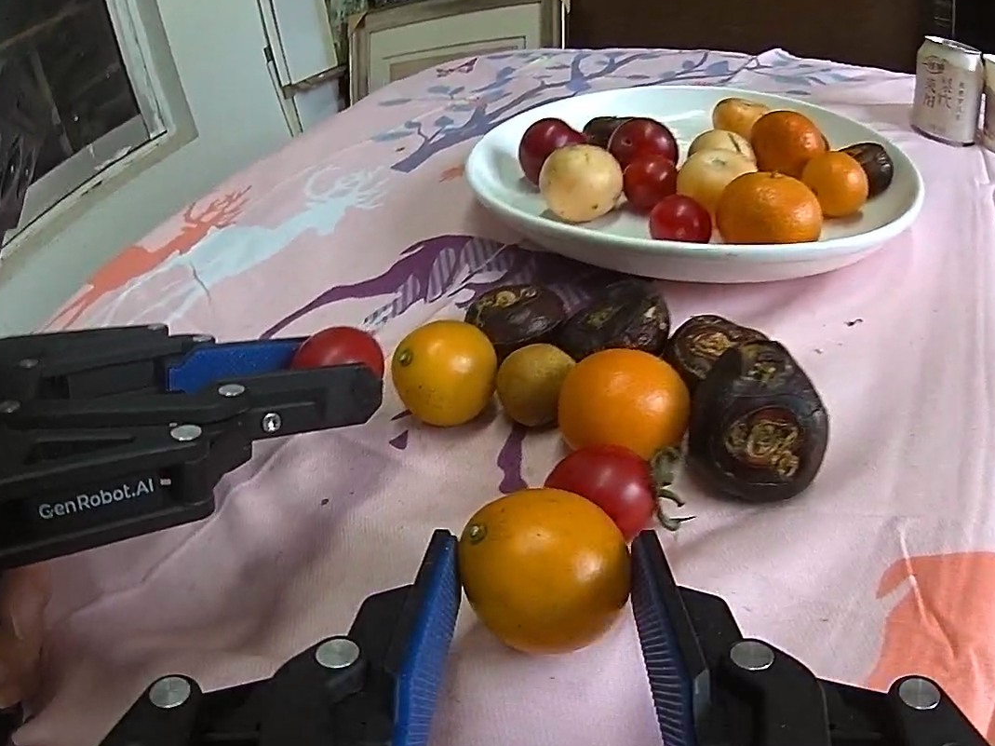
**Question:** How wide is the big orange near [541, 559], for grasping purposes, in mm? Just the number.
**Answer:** 33

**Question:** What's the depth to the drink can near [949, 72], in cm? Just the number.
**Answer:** 32.8

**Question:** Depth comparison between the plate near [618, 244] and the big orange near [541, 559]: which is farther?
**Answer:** plate

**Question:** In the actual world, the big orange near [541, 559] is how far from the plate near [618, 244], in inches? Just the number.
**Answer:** 5.6

